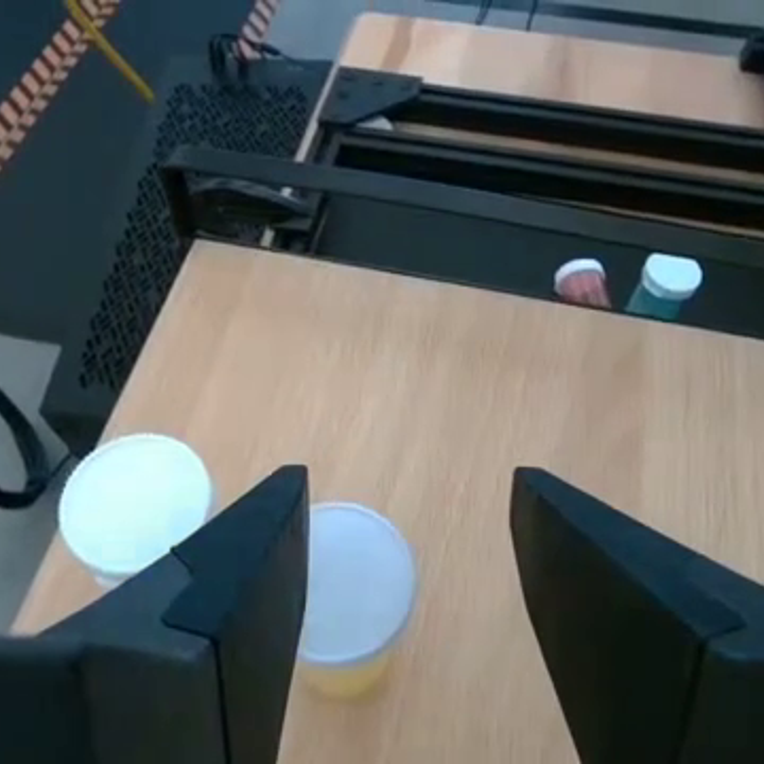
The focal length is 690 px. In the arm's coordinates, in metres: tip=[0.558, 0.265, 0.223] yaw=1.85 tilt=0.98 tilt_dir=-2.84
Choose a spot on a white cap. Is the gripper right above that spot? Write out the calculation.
White cap: at (134, 506)
Where the gripper would land: (396, 637)
Error right in the image ≈ -0.047 m
Error up in the image ≈ 0.004 m
Image right, in the arm's axes = (cos(yaw), sin(yaw)) = (cos(1.85), sin(1.85)) = (-0.276, 0.961)
Image up, in the arm's axes = (-sin(yaw), cos(yaw)) = (-0.961, -0.276)
Move = error right × image right + error up × image up = -0.047 × (-0.276, 0.961) + 0.004 × (-0.961, -0.276) = (0.009, -0.046) m
New position = tip + move = (0.558, 0.265) + (0.009, -0.046) = (0.567, 0.219) m
Length of the move = √(0.009² + (-0.046)²) = 0.047 m
Lined up (within 0.02 m)? 0.047 ≥ 0.02, so no
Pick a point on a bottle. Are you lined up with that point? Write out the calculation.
Bottle: at (671, 274)
Where the gripper would land: (396, 637)
Error right in the image ≈ 0.142 m
Error up in the image ≈ 0.191 m
Image right, in the arm's axes = (cos(yaw), sin(yaw)) = (cos(1.85), sin(1.85)) = (-0.276, 0.961)
Image up, in the arm's axes = (-sin(yaw), cos(yaw)) = (-0.961, -0.276)
Move = error right × image right + error up × image up = 0.142 × (-0.276, 0.961) + 0.191 × (-0.961, -0.276) = (-0.223, 0.084) m
New position = tip + move = (0.558, 0.265) + (-0.223, 0.084) = (0.335, 0.349) m
Length of the move = √((-0.223)² + 0.084²) = 0.238 m
Lined up (within 0.02 m)? 0.238 ≥ 0.02, so no
